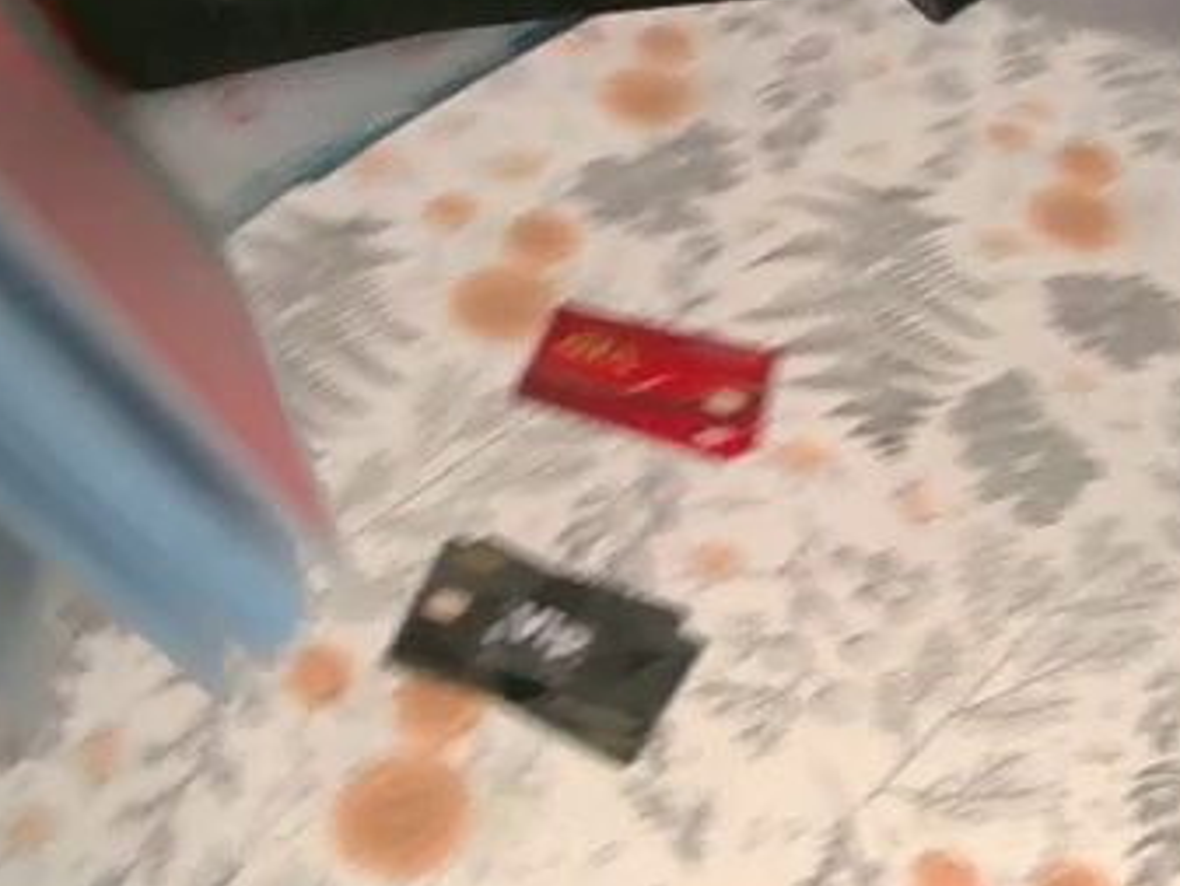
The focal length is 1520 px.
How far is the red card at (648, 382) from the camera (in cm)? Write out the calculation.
Physical size ≈ 8.9 cm
Opposite edges: (532, 357), (765, 408)
Size in the image = √((765 - 532)² + (408 - 357)²) = 239 px
Depth = focal length × physical size / size in the image = 1520 × 8.9 / 239 = 56.6 cm
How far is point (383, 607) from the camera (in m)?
0.494
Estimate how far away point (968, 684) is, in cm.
49.9
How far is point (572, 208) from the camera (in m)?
0.627
